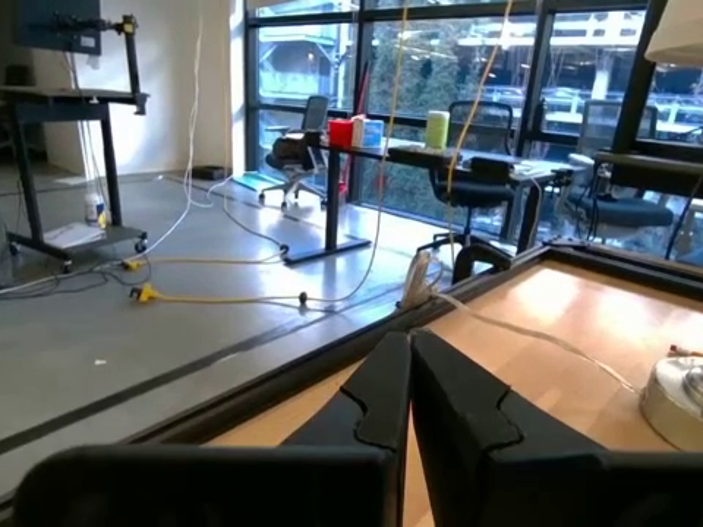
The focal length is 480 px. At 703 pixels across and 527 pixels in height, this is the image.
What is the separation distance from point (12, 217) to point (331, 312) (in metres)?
2.290

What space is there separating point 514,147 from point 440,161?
1.289m

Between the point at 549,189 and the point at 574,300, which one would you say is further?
the point at 549,189

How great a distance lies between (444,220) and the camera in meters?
3.616

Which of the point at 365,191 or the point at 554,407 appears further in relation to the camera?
the point at 365,191

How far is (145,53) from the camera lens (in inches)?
170.24

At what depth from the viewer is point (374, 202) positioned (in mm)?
3903

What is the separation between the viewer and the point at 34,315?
81.56 inches

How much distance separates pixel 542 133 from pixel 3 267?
3.193 m

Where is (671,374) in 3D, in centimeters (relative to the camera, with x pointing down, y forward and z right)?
(9.3, 39.0, 26.8)

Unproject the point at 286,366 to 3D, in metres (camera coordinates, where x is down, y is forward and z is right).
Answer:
(0.088, 0.404, -0.056)

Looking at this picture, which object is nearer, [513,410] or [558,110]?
[513,410]

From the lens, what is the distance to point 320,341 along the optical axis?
200.5 centimetres

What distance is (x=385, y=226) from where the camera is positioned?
3.708 m

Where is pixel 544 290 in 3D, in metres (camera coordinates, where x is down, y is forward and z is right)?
(0.037, 0.644, 0.263)

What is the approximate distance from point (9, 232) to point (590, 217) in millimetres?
3022

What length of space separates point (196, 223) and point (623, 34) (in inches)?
119.11

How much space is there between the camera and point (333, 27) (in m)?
4.053

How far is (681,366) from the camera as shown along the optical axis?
399 mm

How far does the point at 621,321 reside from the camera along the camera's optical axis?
0.569 meters

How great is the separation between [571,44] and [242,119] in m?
3.088

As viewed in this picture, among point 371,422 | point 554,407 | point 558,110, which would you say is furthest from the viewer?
point 558,110

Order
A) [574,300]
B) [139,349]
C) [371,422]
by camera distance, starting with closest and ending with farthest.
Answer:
1. [371,422]
2. [574,300]
3. [139,349]
